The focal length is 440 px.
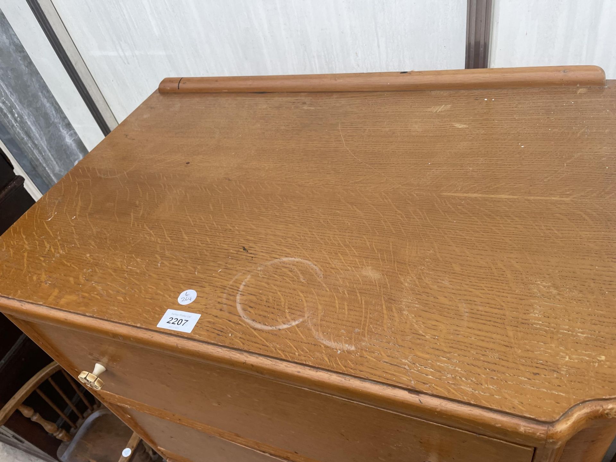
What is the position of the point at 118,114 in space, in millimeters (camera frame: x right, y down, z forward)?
(-576, -355, 1354)

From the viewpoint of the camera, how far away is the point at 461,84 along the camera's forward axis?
0.71 meters

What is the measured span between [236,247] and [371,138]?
0.27 m

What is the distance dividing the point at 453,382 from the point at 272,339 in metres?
0.18

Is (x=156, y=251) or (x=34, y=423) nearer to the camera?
(x=156, y=251)

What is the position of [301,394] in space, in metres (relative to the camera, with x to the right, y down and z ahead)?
(-0.01, 0.18, 0.49)

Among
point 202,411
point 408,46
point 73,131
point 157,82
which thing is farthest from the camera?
point 73,131

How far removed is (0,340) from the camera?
0.95 metres

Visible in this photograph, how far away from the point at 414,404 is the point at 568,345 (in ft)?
0.48

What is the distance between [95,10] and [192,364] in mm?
1003

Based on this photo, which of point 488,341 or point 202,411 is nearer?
point 488,341

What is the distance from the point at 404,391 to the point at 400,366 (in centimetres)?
2

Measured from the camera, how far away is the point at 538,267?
45 cm

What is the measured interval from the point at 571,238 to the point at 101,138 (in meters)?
1.40

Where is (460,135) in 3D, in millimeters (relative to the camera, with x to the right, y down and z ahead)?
(216, -135, 631)

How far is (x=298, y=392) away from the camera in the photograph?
0.49 meters

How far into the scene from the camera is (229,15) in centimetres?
100

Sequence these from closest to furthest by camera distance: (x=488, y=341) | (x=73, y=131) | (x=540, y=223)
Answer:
(x=488, y=341) → (x=540, y=223) → (x=73, y=131)

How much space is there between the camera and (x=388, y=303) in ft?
1.50

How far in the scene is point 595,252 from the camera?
0.45m

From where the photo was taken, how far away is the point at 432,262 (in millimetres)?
482

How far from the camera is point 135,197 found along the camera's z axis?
0.67m

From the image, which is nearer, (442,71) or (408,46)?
(442,71)
